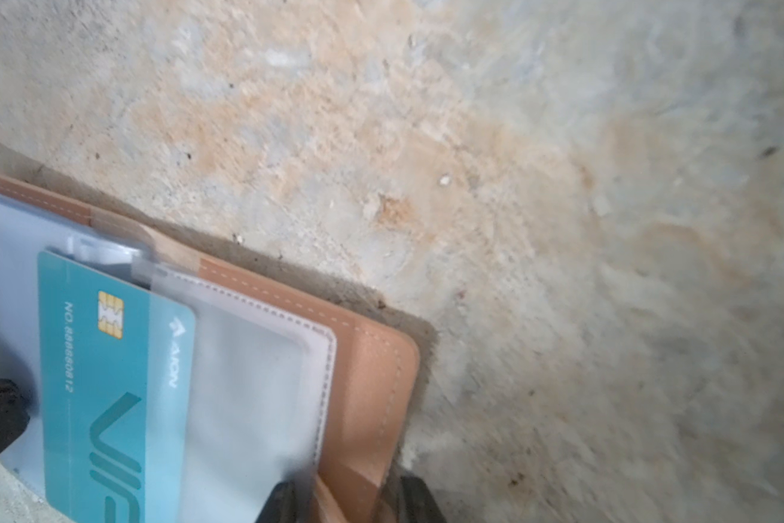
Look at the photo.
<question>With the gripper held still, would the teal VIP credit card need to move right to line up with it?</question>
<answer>yes</answer>
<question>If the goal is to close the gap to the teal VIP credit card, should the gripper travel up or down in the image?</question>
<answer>up</answer>
